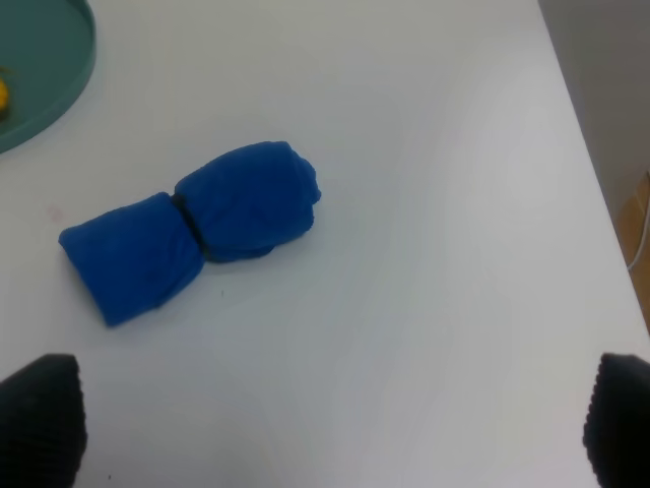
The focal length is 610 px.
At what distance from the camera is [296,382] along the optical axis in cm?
37.3

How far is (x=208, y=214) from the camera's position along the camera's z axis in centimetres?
37.4

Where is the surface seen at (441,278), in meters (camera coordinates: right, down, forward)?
(0.080, 0.020, 0.414)

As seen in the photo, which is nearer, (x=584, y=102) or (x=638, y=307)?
(x=638, y=307)

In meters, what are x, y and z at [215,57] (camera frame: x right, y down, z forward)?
(-0.092, -0.163, 0.529)

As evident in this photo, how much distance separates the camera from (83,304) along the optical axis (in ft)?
1.31

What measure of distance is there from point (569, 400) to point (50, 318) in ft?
1.07

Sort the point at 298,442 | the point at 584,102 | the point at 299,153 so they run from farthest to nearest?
the point at 584,102, the point at 299,153, the point at 298,442

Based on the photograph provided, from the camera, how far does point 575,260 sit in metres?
0.42

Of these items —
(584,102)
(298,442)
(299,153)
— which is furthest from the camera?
(584,102)

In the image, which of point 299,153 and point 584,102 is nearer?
point 299,153

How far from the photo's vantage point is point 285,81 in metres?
0.51

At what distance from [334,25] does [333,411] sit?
1.158 feet

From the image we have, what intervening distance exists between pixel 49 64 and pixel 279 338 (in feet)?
1.01

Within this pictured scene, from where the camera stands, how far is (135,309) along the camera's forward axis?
37.3cm

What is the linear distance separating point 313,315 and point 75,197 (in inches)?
7.72

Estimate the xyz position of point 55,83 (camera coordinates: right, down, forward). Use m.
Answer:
(-0.214, -0.131, 0.495)

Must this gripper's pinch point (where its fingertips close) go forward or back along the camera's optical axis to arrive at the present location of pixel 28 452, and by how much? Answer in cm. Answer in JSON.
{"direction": "back", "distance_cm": 2.3}

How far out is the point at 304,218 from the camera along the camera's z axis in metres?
0.40

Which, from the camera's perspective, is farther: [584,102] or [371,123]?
[584,102]

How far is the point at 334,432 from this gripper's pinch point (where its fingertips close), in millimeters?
248

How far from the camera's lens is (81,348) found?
1.260ft

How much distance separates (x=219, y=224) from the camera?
37.6 centimetres

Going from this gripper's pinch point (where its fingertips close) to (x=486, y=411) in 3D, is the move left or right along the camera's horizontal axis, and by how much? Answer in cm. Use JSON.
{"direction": "right", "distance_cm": 9.2}

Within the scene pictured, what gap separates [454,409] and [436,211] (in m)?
0.15

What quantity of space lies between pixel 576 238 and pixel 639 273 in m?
1.02

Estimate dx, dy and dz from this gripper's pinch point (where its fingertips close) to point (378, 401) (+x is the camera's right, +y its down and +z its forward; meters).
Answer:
(0.029, 0.061, 0.247)
